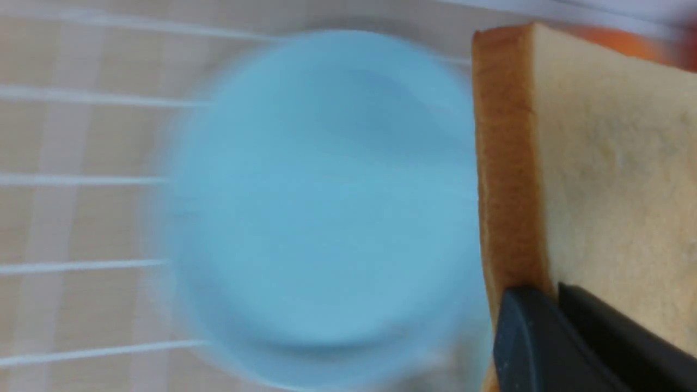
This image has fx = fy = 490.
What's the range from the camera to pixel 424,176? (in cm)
28.4 cm
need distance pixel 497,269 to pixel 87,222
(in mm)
197 mm
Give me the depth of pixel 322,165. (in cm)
26.6 cm
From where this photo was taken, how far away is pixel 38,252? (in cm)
22.2 cm
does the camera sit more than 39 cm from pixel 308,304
No
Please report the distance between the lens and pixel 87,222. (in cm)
23.0 cm
